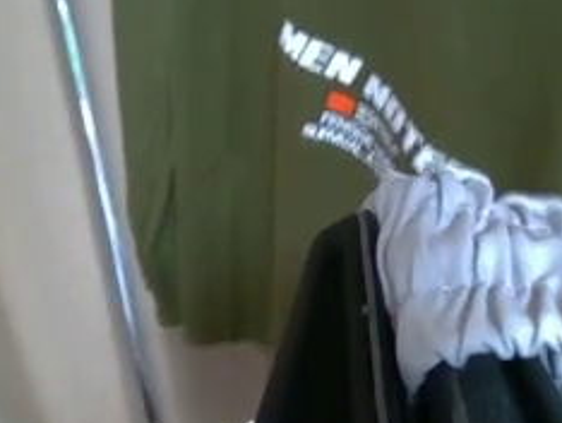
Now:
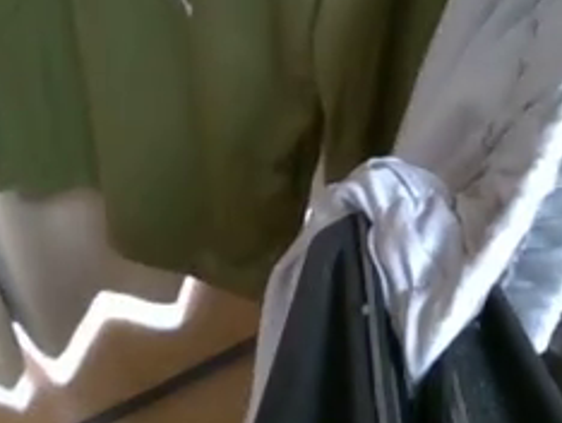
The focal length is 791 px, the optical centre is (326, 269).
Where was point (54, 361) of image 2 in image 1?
out of view
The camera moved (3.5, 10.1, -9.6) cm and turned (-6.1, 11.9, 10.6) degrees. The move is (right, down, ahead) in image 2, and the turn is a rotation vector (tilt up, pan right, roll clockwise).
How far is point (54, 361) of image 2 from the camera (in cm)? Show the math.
Match in image 1: out of view, so can't triangulate
Depth: about 114.2 cm
